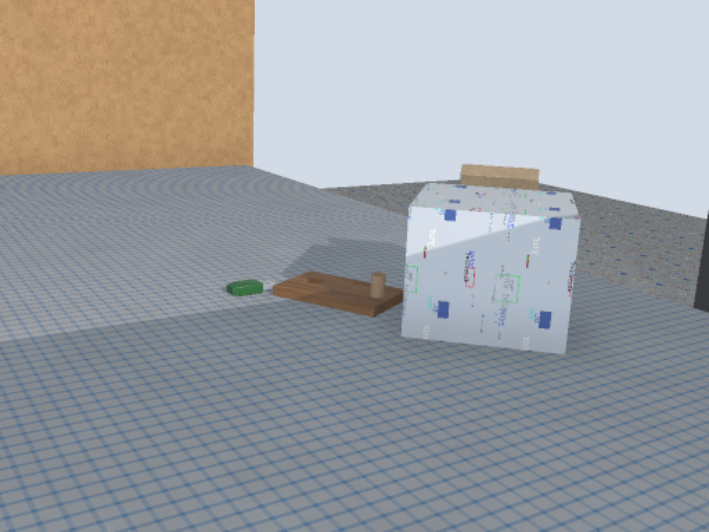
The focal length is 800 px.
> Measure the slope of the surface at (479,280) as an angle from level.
90 degrees.
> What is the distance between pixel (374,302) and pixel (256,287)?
3.8 in.
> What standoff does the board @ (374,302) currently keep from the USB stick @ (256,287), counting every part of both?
0.2 in.
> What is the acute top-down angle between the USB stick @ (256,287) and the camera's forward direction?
55 degrees.
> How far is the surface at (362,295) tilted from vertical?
90 degrees.
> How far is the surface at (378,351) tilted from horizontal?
0 degrees.
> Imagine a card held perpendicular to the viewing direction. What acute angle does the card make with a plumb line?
15 degrees.
